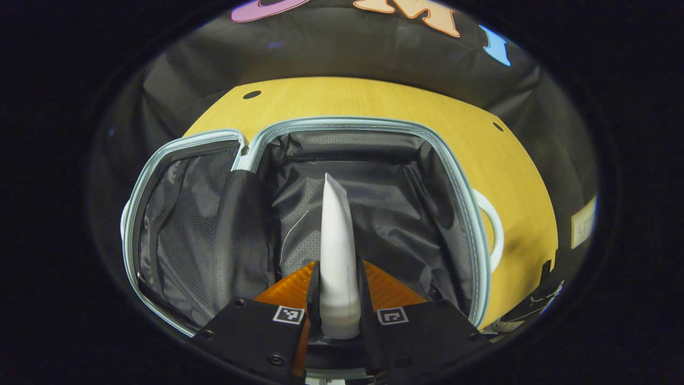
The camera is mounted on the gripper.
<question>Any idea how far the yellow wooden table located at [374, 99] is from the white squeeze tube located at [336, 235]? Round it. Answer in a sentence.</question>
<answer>It's about 0.39 meters.</answer>
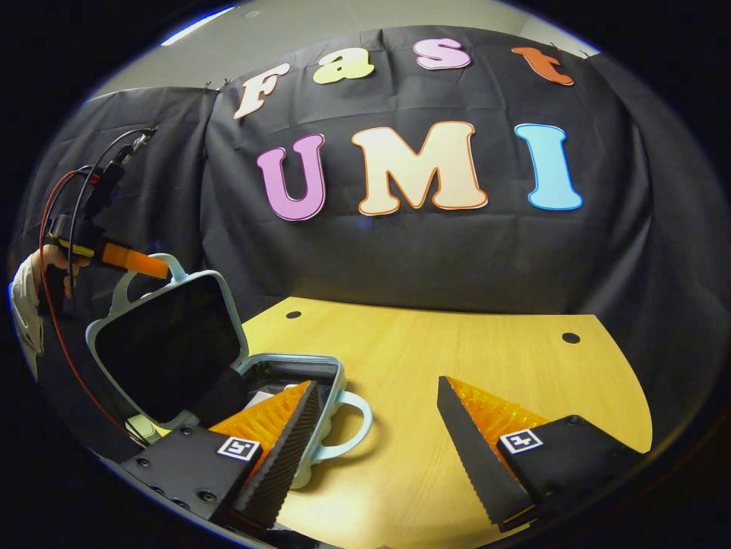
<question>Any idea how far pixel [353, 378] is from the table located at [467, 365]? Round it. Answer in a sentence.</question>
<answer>It's about 0.26 meters.</answer>
